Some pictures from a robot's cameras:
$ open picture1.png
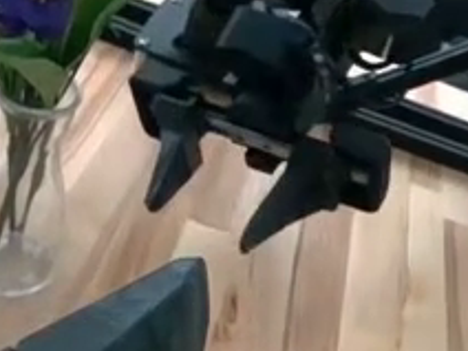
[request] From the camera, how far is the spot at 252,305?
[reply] Roughly 525 millimeters from the viewpoint.
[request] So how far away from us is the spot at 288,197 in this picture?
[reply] 454 millimeters from the camera.
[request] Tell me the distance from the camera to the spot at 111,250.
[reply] Roughly 532 millimeters from the viewpoint.
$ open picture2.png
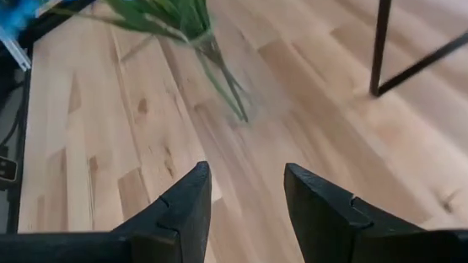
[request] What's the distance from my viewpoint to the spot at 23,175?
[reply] It's about 460 millimeters away.
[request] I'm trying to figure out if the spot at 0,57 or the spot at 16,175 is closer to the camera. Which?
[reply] The spot at 16,175, it seems.
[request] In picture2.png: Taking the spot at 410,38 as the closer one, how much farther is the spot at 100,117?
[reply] Around 132 millimeters, I think.
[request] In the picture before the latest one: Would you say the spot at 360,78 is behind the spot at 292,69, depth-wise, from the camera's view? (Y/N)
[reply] Y
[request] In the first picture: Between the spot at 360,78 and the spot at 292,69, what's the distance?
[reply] ~286 millimeters
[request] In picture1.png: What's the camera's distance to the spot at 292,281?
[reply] It's 553 millimeters away.
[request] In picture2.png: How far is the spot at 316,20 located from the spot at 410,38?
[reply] Somewhere around 122 millimeters.
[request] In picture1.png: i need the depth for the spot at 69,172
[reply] Approximately 585 millimeters.
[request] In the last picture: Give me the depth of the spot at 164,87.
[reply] Its depth is about 438 millimeters.
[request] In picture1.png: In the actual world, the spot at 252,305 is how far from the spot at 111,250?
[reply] Somewhere around 107 millimeters.
